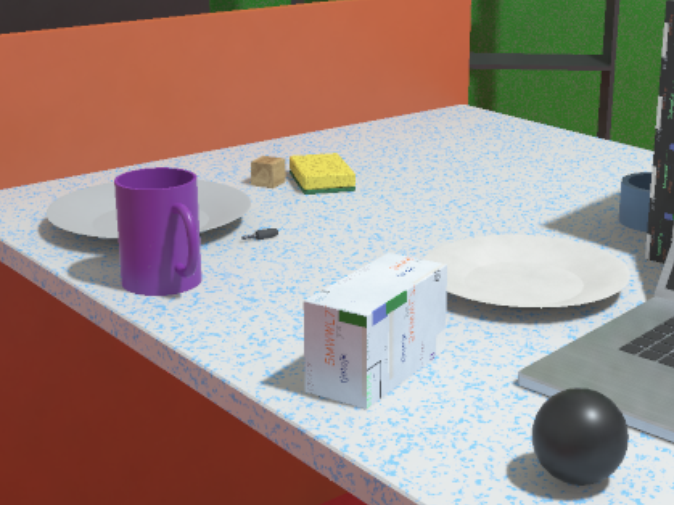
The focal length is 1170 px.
i need the depth for the plate at pixel (530, 270)
Answer in centimetres. 120 centimetres
i need the depth for the cube at pixel (267, 171)
Answer in centimetres. 149 centimetres
i need the depth for the sponge at pixel (322, 174)
Answer in centimetres. 147 centimetres
i need the depth for the spot at pixel (602, 65)
Answer in centimetres. 263 centimetres
i need the depth for the spot at pixel (494, 206)
Answer in centimetres. 142 centimetres
i need the depth for the spot at pixel (201, 184)
Answer in centimetres. 145 centimetres
Estimate the camera's range to the spot at pixel (587, 148). Answer in centimetres. 168 centimetres
